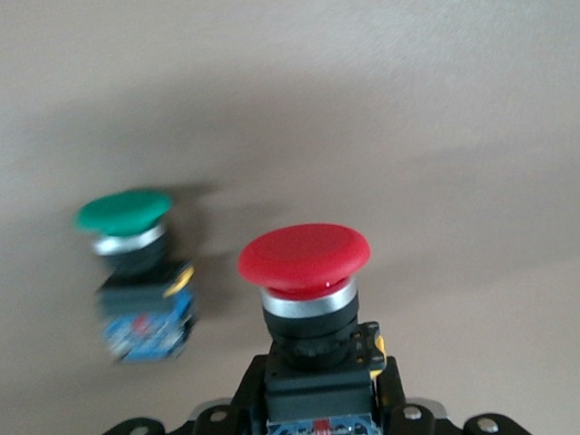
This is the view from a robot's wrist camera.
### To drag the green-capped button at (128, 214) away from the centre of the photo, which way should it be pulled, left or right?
Left.

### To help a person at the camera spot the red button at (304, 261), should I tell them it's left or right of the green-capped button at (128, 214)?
Right.

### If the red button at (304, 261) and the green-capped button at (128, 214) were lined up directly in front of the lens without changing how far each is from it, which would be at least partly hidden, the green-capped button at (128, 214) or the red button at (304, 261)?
The green-capped button.

